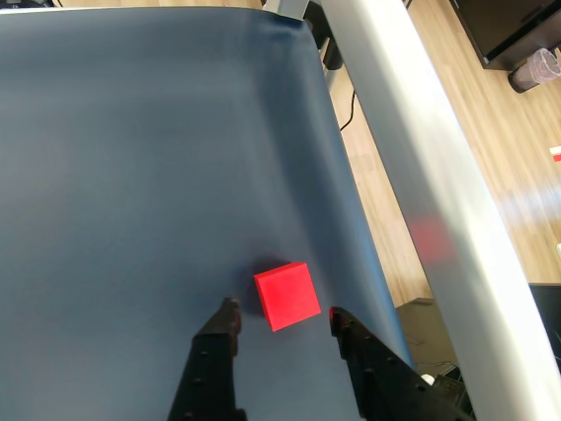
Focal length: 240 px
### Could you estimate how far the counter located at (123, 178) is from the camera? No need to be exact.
Approximately 17 cm

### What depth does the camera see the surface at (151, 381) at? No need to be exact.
Approximately 16 cm

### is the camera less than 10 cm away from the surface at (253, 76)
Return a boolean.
False

